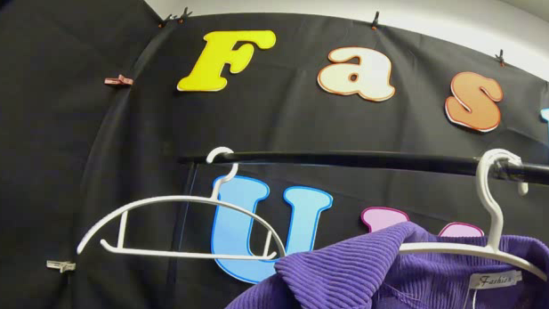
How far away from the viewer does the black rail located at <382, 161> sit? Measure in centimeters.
25.5 centimeters
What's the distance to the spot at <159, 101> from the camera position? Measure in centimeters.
93.6 centimeters
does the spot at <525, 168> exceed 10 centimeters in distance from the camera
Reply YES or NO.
YES
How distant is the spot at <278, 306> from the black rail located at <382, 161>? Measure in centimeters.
17.6 centimeters
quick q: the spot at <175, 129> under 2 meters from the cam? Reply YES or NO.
YES
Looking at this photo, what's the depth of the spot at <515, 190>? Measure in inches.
24.5 inches
